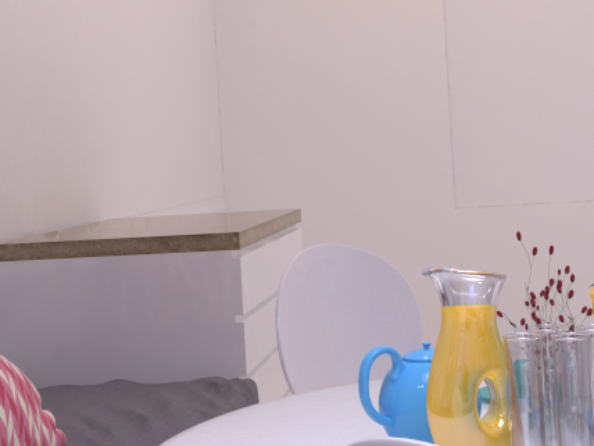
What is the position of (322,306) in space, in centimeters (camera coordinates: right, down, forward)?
(5, 17, 259)

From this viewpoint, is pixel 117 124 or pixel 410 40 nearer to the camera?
pixel 117 124

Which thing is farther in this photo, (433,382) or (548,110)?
(548,110)

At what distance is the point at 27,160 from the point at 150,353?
0.78 m

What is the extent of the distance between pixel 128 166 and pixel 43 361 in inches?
58.4

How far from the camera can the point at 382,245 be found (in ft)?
20.1

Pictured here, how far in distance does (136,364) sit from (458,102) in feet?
10.9

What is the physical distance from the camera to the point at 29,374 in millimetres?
3289

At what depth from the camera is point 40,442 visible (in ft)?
7.57

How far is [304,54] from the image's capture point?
6133 millimetres

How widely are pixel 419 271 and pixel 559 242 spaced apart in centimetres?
71

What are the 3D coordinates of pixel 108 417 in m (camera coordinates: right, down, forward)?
(-0.41, 0.42, 2.78)

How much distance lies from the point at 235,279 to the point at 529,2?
11.2 feet

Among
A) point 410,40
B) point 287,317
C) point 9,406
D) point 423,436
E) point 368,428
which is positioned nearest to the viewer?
point 423,436

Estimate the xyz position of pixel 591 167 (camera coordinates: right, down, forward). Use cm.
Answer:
(148, -28, 609)

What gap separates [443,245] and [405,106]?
71 cm

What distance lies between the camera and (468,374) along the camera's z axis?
146cm

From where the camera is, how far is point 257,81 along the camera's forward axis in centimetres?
618

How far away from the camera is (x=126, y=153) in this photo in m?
4.64

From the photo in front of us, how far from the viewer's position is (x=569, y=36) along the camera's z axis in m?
6.06

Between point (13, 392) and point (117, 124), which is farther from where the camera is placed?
point (117, 124)

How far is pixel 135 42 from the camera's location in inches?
189

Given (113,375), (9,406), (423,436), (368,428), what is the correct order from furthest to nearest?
(113,375), (9,406), (368,428), (423,436)
